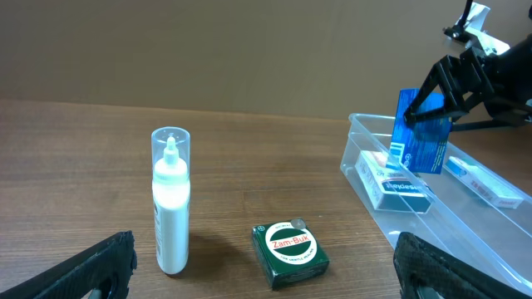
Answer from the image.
Need the vertical delta between the gripper's pointing axis and the dark green Zam-Buk ointment box at (291, 253) in end-effector coordinates. Use centimeters. Number only. Use signs: + is up.
-14
Are the gripper fingertips closer than 30 cm to the white calamine lotion bottle at (170, 138)? Reply YES or NO.
YES
tcp to the dark green Zam-Buk ointment box at (291, 253) along the approach axis, how far
Use centimeters. Number only.
13
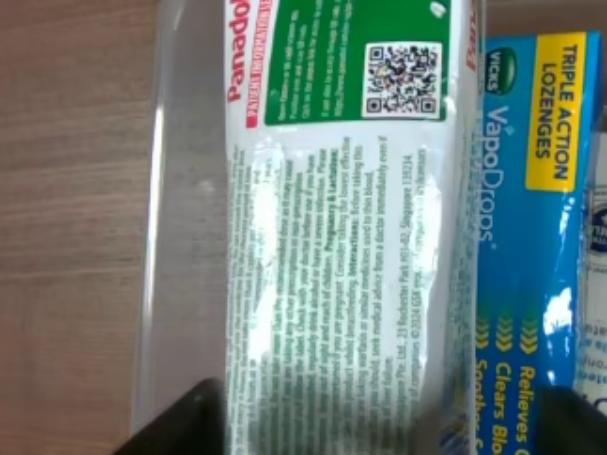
Need the vertical delta between the gripper's pointing axis and the packet at (354, 44) in end-effector coordinates. Use centimeters. Number only. Use signs: + is up.
5
tcp to the packet at (354, 44) along the approach axis, how far
Use centimeters. Number only.
4
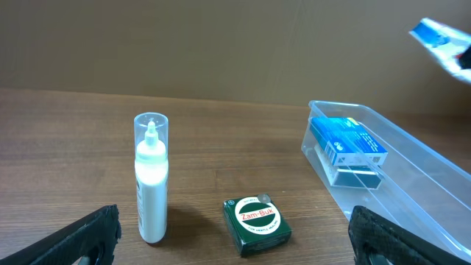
Need the vertical delta between the gripper's pointing axis and the dark green Zam-Buk ointment box at (257, 224) in end-effector coordinates. Use centimeters. Number only. Count up as positive.
-14
tcp to the dark green Zam-Buk ointment box at (257, 224) along the approach axis, how far
Use centimeters. Number only.
13
